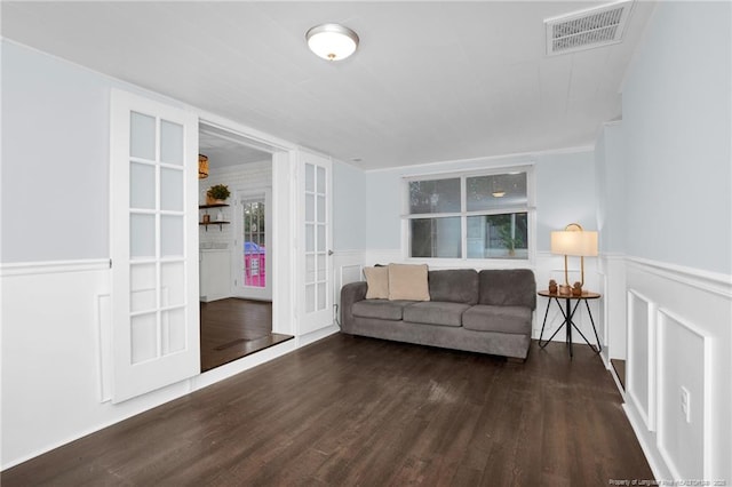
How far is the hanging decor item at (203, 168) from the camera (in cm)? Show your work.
Edge pixels: (203, 154), (203, 179)
Actual size ≈ 29.5 cm
Size in the image = 179 − 154 = 25 px
Focal length ≈ 350 px
Depth = focal length × actual size ÷ size in the image = 350 × 29.5 ÷ 25 = 413.0 cm
